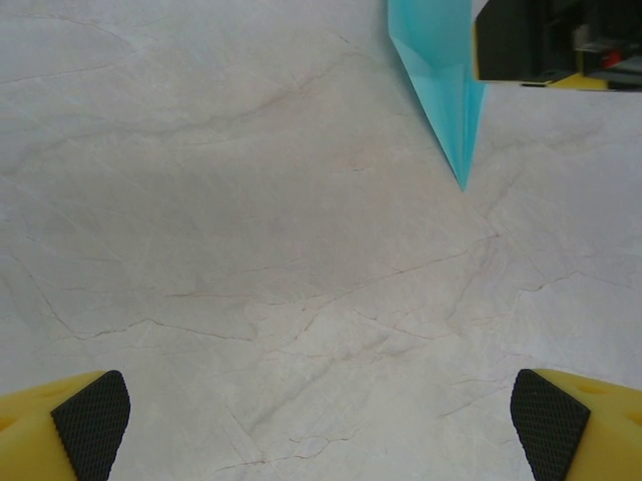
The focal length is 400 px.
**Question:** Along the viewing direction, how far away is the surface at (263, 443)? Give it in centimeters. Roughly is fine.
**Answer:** 22 centimeters.

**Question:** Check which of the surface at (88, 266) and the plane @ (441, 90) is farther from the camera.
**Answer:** The plane @ (441, 90).

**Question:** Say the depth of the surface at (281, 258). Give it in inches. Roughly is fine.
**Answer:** 10 inches.

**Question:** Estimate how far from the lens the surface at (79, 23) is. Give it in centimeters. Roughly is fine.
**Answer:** 25 centimeters.

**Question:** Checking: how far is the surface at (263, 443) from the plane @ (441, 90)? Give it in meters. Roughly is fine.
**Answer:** 0.29 meters.

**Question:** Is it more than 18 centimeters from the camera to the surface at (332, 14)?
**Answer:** Yes.

